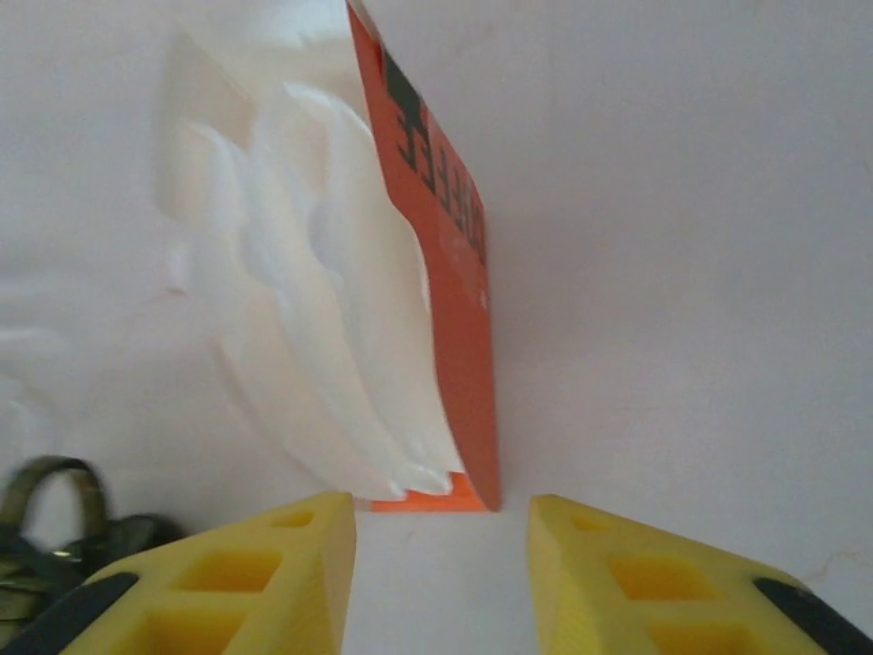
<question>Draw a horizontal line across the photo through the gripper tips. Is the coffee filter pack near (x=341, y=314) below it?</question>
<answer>No</answer>
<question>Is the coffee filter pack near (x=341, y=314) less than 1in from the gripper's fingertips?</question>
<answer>No</answer>
